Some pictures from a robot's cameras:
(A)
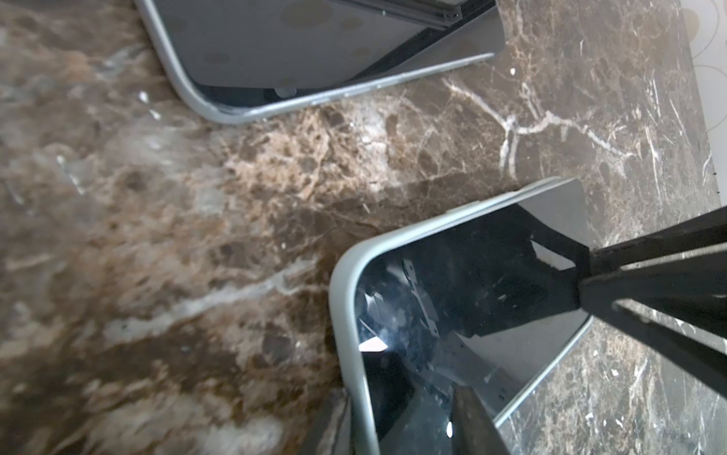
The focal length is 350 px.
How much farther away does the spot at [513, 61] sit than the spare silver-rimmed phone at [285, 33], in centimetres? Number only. 7.7
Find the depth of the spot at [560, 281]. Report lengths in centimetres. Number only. 15.9
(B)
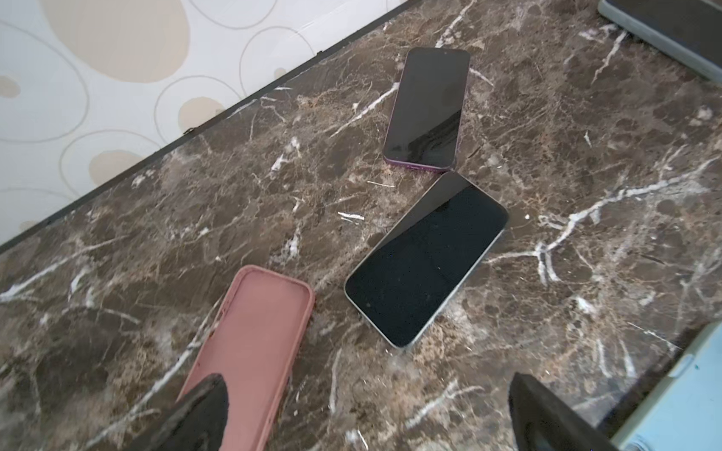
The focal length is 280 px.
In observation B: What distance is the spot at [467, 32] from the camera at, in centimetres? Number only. 34.0
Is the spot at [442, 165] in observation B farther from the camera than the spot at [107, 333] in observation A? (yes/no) Yes
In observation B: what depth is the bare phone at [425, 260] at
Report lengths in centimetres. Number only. 23.6
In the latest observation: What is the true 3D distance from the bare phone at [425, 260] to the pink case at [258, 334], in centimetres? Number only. 15.0
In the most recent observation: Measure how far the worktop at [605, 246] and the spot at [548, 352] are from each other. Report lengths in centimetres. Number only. 9.8
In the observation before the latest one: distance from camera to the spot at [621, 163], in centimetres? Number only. 24.5
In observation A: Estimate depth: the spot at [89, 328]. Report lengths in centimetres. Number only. 7.6
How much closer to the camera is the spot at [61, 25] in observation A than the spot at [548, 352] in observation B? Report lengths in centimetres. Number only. 12.9
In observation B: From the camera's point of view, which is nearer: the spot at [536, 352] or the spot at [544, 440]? spot at [544, 440]
